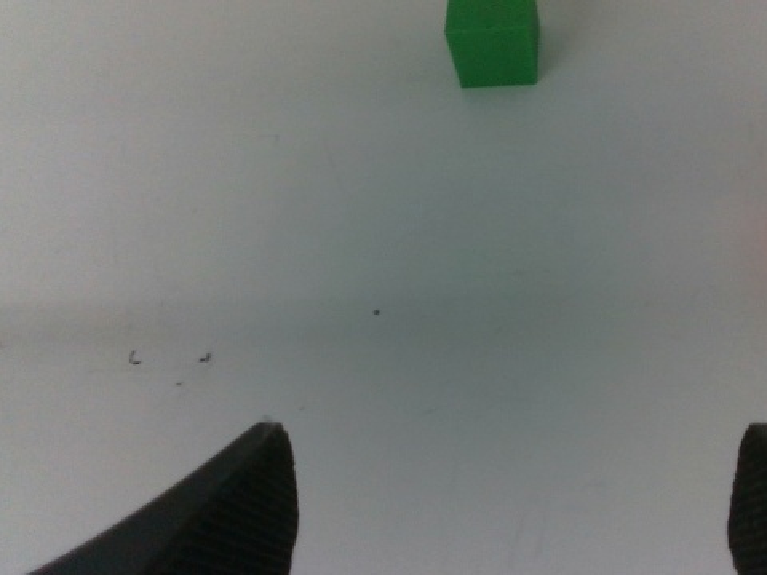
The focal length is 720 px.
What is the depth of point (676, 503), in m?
0.343
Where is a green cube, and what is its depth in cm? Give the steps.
Pixel: (492, 26)
Edges: (448, 43), (537, 43)
Apparent size = 537 - 448 = 89 px
Actual size ≈ 5.4 cm
Depth = focal length · actual size / apparent size = 720 · 5.4 / 89 = 43.7 cm
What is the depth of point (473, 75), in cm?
46.2
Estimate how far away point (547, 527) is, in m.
0.350
